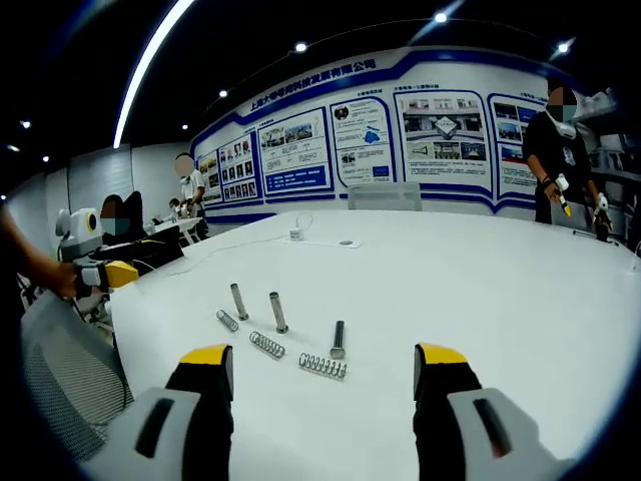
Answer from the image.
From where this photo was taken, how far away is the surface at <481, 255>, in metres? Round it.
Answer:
Depth: 0.41 m.
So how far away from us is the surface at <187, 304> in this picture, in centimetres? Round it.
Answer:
Roughly 35 cm from the viewpoint.
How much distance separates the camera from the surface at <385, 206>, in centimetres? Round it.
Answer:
Estimated at 117 cm.
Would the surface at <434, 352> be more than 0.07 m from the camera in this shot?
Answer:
Yes.
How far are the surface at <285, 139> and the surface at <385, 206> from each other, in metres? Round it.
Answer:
~2.05 m
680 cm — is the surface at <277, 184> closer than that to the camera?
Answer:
Yes.
